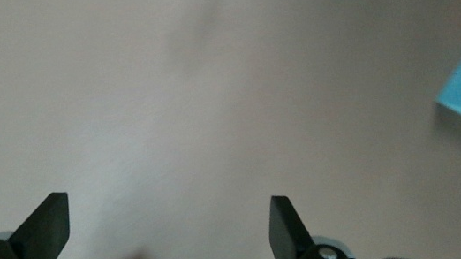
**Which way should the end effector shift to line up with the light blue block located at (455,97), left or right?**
Right!

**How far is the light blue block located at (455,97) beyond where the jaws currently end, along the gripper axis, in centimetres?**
Close to 12.1 cm.

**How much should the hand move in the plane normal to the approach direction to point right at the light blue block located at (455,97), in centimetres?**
You'd move 22.9 cm right and 4.1 cm up.

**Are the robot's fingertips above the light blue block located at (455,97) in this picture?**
No.

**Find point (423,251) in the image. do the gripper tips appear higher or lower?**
In the image, the gripper tips appear higher than point (423,251).

